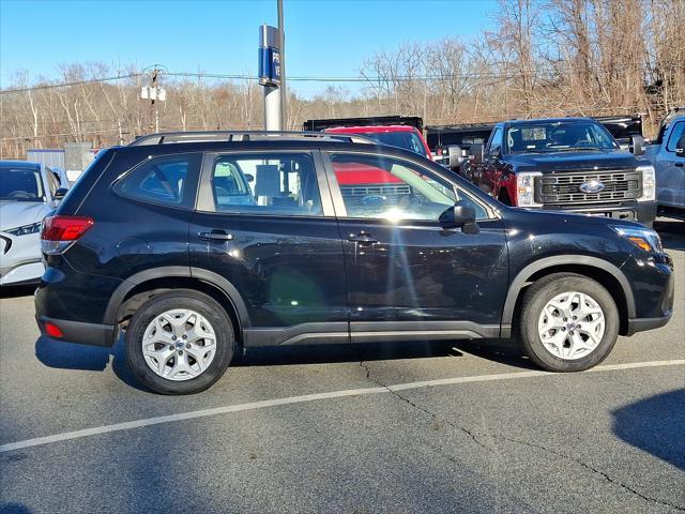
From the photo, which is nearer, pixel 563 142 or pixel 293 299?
pixel 293 299

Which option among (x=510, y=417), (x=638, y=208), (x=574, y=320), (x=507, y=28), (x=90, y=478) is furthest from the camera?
(x=507, y=28)

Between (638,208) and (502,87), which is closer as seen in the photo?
(638,208)

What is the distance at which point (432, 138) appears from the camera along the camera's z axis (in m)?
23.9

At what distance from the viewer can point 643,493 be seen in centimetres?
332

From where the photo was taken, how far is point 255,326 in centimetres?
491

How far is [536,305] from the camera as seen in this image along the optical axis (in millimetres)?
5086

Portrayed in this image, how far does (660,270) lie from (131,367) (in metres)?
4.08

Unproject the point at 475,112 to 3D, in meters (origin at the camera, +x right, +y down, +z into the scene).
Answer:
(8.74, -9.44, 43.78)

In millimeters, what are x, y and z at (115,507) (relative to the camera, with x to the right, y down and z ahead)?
(-1121, 1232, 3291)

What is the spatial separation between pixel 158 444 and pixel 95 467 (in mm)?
394

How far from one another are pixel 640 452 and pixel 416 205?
228 centimetres

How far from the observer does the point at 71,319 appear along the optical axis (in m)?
4.85

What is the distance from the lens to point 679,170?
1143cm

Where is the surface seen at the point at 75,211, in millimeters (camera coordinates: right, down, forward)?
(-1927, -328, 4820)

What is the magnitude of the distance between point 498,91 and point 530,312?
125 ft

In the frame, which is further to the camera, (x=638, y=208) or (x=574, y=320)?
(x=638, y=208)

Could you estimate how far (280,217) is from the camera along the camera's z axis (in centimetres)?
492

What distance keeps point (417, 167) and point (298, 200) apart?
956 millimetres

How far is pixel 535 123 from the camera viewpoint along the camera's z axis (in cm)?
1067

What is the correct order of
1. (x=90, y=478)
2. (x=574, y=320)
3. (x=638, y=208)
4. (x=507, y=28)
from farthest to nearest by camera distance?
(x=507, y=28)
(x=638, y=208)
(x=574, y=320)
(x=90, y=478)

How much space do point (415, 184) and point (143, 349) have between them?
236 cm

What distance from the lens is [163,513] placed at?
3.22 meters
